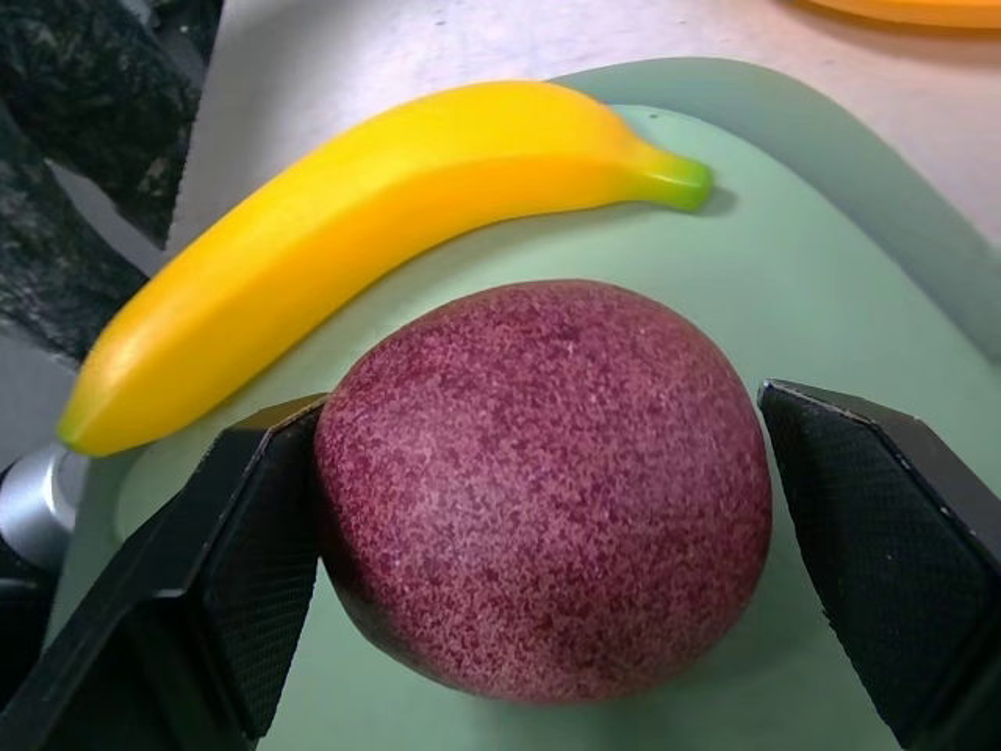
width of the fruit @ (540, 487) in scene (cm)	5.6
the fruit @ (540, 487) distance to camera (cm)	6.6
